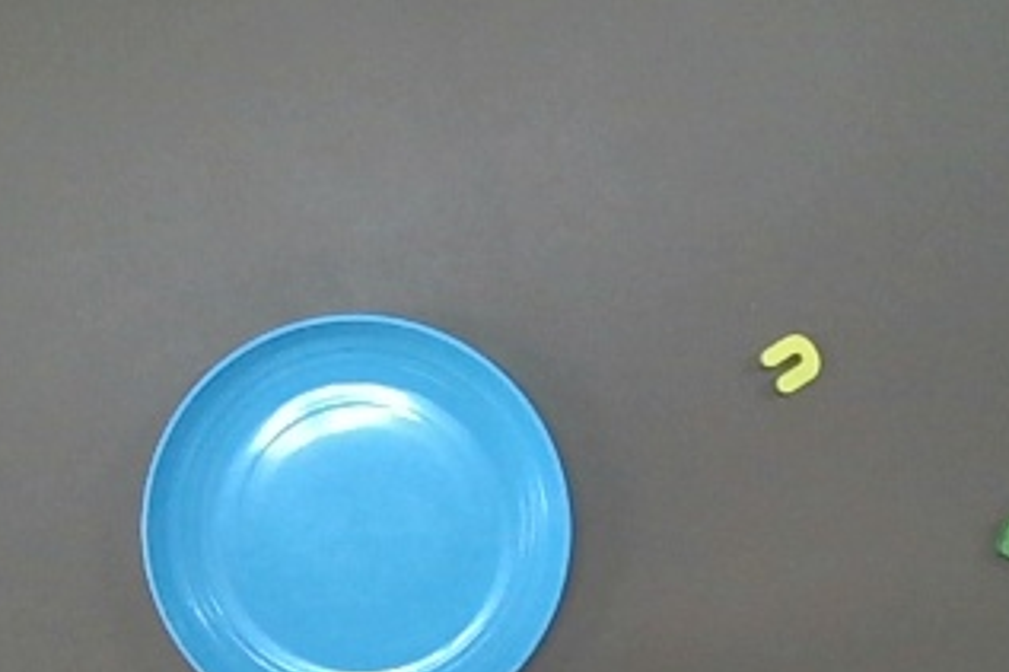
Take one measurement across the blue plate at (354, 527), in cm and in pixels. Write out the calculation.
Real size ~ 19.7 cm
Edge pixels: (144, 528), (571, 528)
Size in the image = 571 - 144 = 427 px
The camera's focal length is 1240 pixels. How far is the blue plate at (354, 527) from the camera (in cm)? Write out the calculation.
Depth = focal length * real size / size in the image = 1240 * 19.7 / 427 = 57.2 cm
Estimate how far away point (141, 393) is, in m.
0.59
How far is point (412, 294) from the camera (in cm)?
58.6
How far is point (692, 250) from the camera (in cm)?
58.3
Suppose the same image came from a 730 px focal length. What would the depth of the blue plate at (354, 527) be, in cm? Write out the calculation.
Depth = focal length * real size / size in the image = 730 * 19.7 / 427 = 33.7 cm
